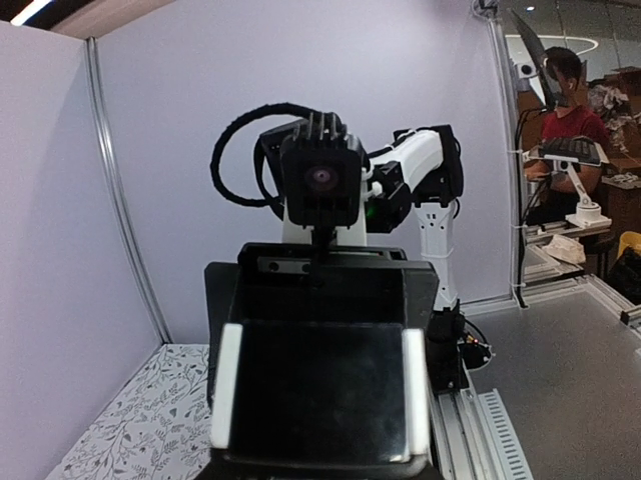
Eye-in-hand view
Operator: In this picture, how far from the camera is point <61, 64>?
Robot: The estimated depth of point <61, 64> from the camera is 63.9 cm.
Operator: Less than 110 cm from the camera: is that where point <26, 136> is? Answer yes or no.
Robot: yes
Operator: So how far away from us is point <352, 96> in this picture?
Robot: By my estimate, point <352, 96> is 71.9 cm from the camera.
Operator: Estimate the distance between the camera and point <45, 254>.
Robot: Relative to the camera, point <45, 254> sits at a depth of 58.9 cm.
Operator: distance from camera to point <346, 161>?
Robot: The camera sees point <346, 161> at a depth of 14.7 cm.
